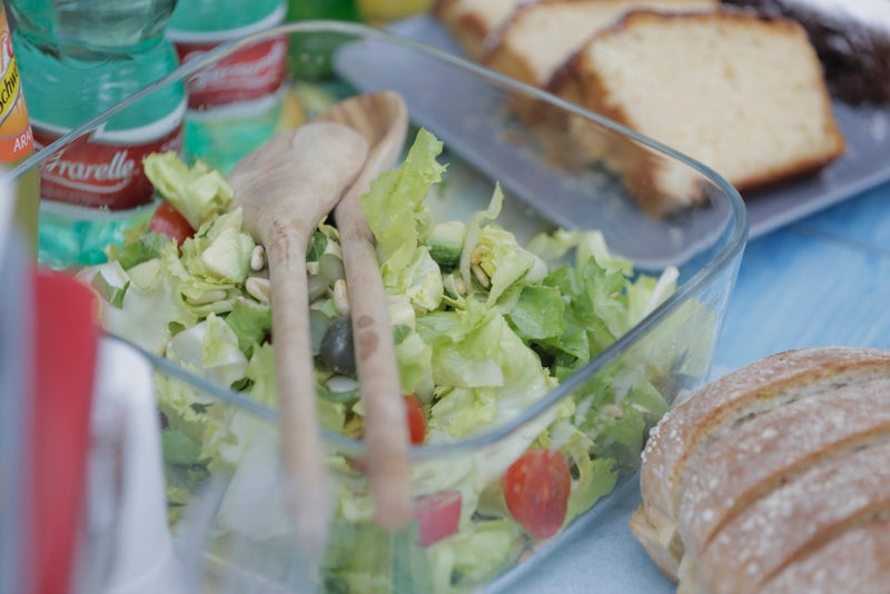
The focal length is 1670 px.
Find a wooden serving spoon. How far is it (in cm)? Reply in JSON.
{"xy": [373, 305], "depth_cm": 75.9}
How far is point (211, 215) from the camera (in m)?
0.88
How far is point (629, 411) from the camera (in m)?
0.79
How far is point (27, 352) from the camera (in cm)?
60.9
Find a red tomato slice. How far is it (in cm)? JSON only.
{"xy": [539, 491], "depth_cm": 74.7}
